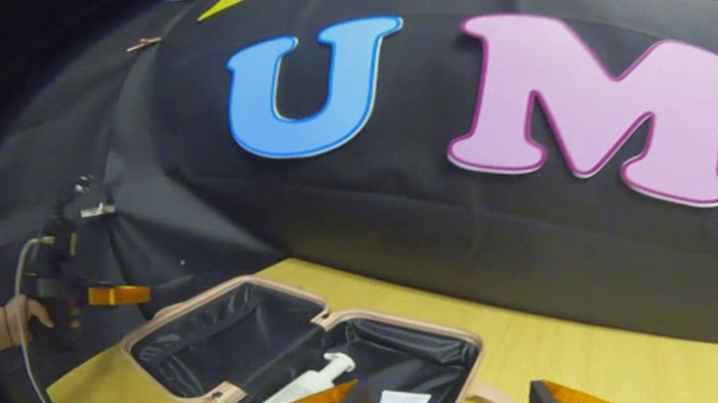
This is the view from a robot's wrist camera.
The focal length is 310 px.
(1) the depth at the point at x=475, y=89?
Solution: Around 12.8 inches.
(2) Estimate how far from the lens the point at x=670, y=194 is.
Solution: Its depth is about 8.8 inches.
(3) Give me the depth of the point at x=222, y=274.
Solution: 28.9 inches or so.
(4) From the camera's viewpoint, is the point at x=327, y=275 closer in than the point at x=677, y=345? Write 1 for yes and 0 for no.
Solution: 0
